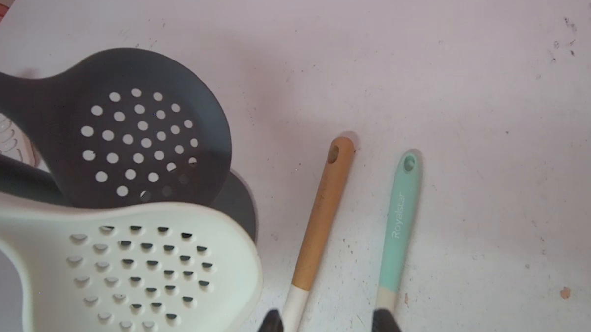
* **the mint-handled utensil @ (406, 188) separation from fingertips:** 20 centimetres
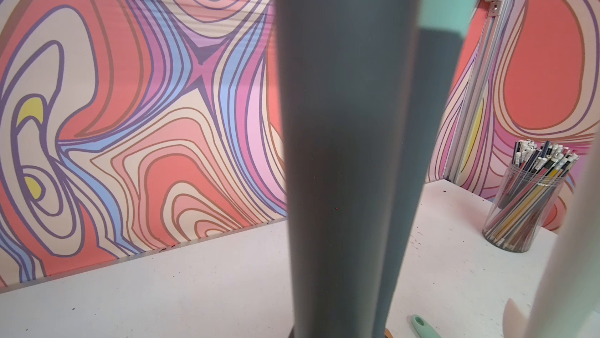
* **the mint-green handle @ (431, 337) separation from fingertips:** 28 centimetres
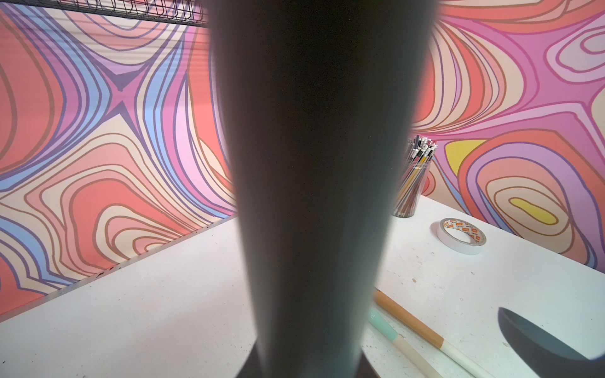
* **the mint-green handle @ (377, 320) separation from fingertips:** 30 centimetres
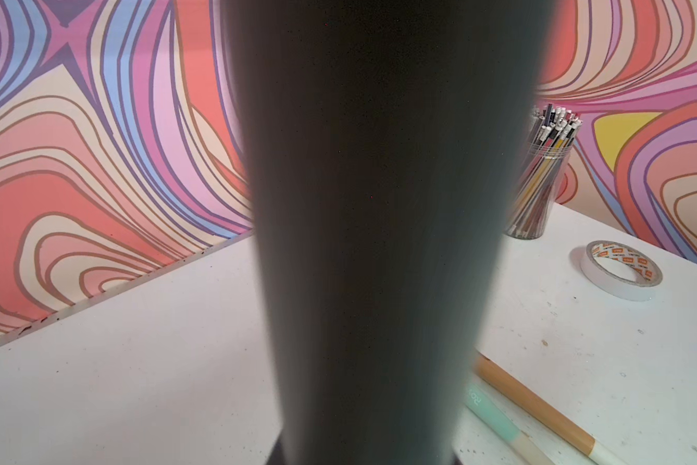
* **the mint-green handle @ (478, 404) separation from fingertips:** 31 centimetres
